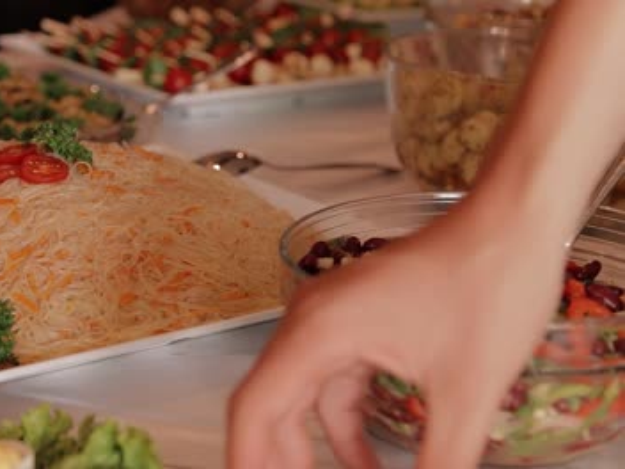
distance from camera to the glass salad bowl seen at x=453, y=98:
1779 millimeters.
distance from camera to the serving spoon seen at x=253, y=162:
1926 millimeters.
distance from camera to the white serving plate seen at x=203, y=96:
2152 millimeters.
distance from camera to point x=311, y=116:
2198 millimeters.
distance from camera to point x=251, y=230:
1626 millimeters.
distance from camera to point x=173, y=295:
1531 millimeters.
